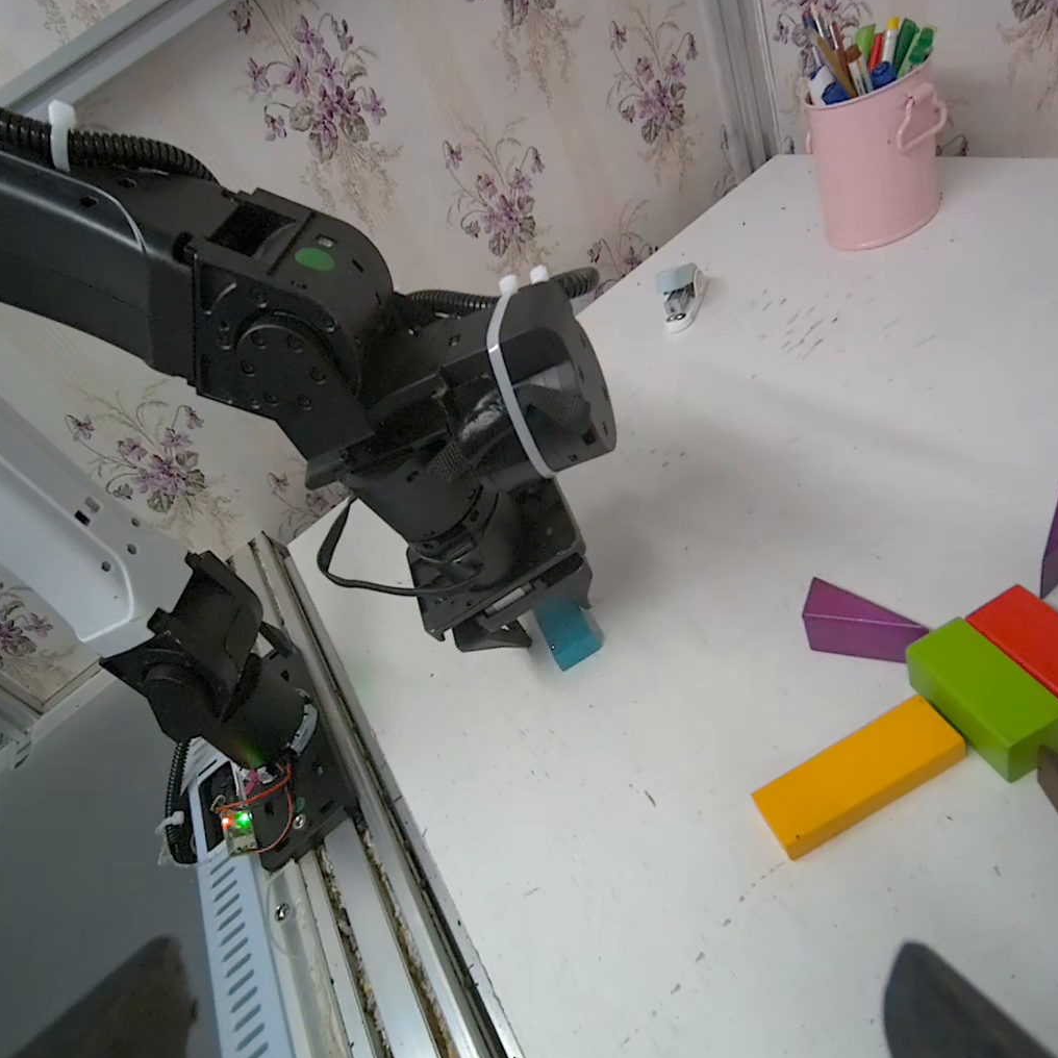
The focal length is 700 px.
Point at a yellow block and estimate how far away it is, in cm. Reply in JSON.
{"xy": [904, 746], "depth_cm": 32.1}
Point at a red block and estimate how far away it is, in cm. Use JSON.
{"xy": [1036, 636], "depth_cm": 31.1}
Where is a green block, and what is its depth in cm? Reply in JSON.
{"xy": [987, 698], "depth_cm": 30.4}
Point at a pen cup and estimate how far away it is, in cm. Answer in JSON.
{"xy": [870, 133], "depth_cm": 55.6}
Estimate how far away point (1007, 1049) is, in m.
0.07
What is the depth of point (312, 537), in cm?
71.0
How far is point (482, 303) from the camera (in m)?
0.31
